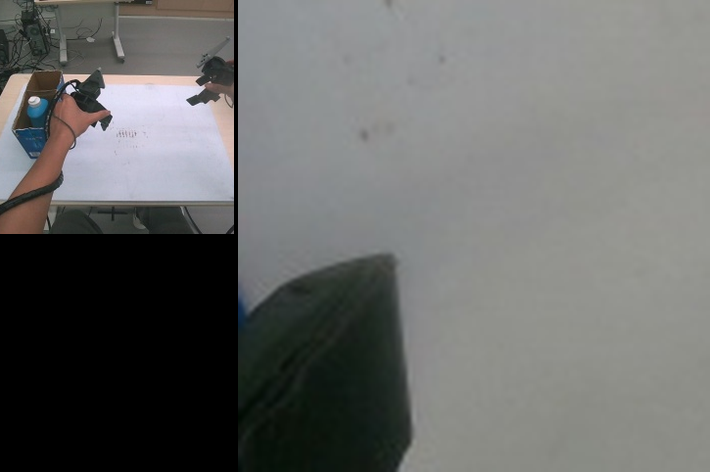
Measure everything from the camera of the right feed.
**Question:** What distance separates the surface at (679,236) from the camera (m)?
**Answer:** 0.254 m

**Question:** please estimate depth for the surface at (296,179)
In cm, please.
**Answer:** 27.2 cm

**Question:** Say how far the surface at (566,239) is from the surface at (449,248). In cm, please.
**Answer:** 3.5 cm

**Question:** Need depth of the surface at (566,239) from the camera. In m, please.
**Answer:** 0.260 m

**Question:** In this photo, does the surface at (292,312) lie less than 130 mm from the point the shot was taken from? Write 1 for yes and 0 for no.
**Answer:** 1

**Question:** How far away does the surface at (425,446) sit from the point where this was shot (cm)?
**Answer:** 27.1 cm

